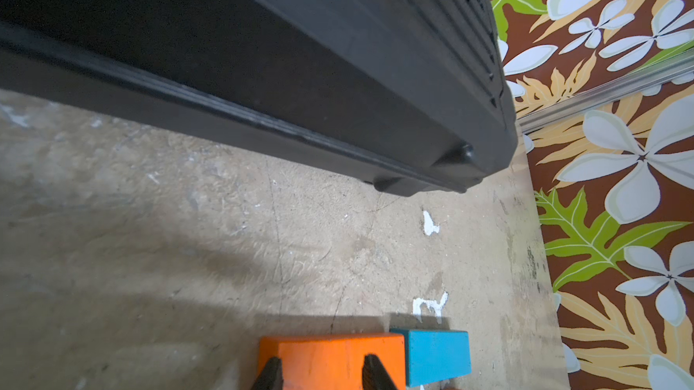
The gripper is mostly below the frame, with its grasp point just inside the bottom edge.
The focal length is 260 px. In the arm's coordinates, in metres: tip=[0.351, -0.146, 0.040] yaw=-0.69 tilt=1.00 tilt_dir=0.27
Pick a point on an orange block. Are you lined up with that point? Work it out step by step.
Orange block: pixel (322, 360)
Where the gripper would land if it went straight down: (300, 364)
Error right in the image ≈ 0.012 m
Error up in the image ≈ 0.000 m
Image right, in the arm's axes = (cos(yaw), sin(yaw)) = (cos(-0.69), sin(-0.69)) = (0.771, -0.637)
Image up, in the arm's axes = (-sin(yaw), cos(yaw)) = (0.637, 0.771)
Move = error right × image right + error up × image up = 0.012 × (0.771, -0.637) + 0.000 × (0.637, 0.771) = (0.009, -0.008) m
Goal = tip + move = (0.351, -0.146) + (0.009, -0.008) = (0.360, -0.154) m
Length of the move = √(0.009² + (-0.008)²) = 0.012 m
Lined up (within 0.02 m)? 0.012 < 0.02, so yes
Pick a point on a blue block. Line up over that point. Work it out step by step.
Blue block: pixel (437, 350)
Where the gripper would land if it went straight down: (300, 364)
Error right in the image ≈ 0.115 m
Error up in the image ≈ -0.006 m, after correcting for the viewing angle (in raw pixels, the point is above the landing spot)
Image right, in the arm's axes = (cos(yaw), sin(yaw)) = (cos(-0.69), sin(-0.69)) = (0.771, -0.637)
Image up, in the arm's axes = (-sin(yaw), cos(yaw)) = (0.637, 0.771)
Move = error right × image right + error up × image up = 0.115 × (0.771, -0.637) + (-0.006) × (0.637, 0.771) = (0.085, -0.078) m
Goal = tip + move = (0.351, -0.146) + (0.085, -0.078) = (0.436, -0.224) m
Length of the move = √(0.085² + (-0.078)²) = 0.115 m
Lined up to begin with (within 0.02 m)? 0.115 ≥ 0.02, so no
